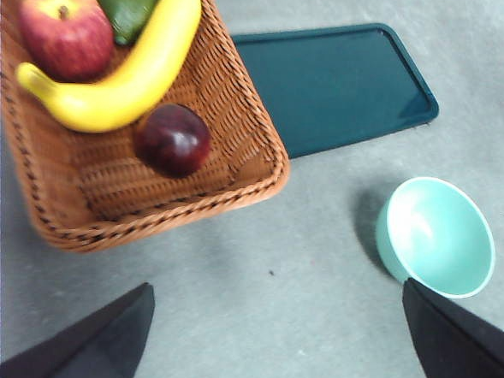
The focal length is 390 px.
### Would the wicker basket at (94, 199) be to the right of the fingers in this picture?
no

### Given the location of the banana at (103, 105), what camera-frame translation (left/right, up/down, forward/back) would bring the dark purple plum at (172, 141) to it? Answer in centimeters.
left 5.5, up 2.9, forward 0.5

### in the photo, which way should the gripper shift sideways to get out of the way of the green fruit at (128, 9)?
right

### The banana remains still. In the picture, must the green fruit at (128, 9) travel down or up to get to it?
down

